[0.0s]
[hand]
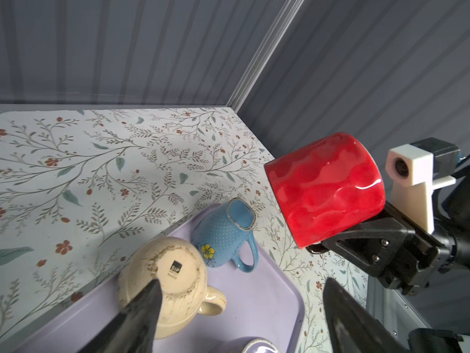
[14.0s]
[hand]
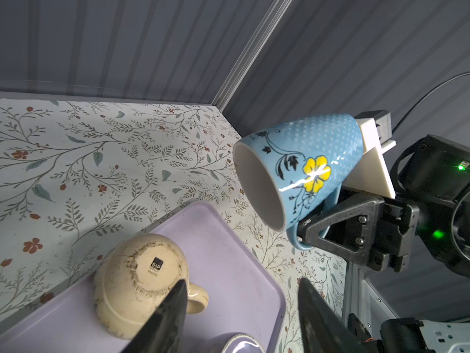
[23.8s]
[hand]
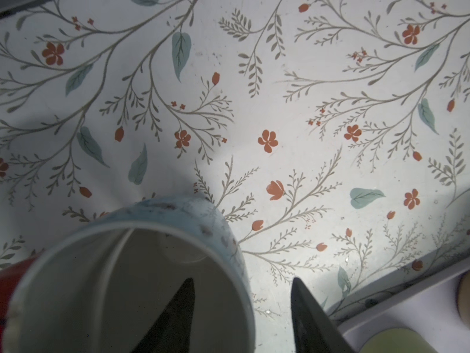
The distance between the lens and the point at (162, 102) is sixteen centimetres.
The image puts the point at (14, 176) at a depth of sixteen centimetres.
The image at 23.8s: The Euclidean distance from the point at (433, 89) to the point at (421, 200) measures nine centimetres.
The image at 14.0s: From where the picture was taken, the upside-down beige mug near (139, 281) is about twenty centimetres away.
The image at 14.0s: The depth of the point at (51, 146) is thirty-two centimetres.
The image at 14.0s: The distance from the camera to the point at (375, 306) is fifty-nine centimetres.
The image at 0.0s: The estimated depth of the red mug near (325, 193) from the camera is sixteen centimetres.
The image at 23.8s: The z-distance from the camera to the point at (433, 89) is seventeen centimetres.
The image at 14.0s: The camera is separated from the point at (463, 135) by forty-six centimetres.
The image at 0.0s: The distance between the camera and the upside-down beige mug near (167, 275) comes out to twenty-one centimetres.
